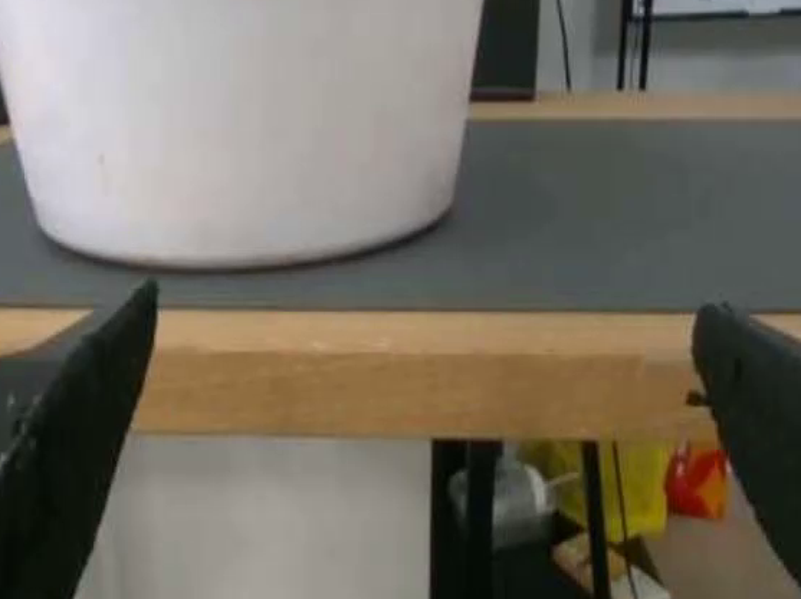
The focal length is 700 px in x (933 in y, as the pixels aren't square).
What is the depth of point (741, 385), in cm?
11.1
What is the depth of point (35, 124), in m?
0.27
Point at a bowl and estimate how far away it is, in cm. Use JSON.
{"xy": [235, 81], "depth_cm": 25.0}
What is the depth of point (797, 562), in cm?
9.8
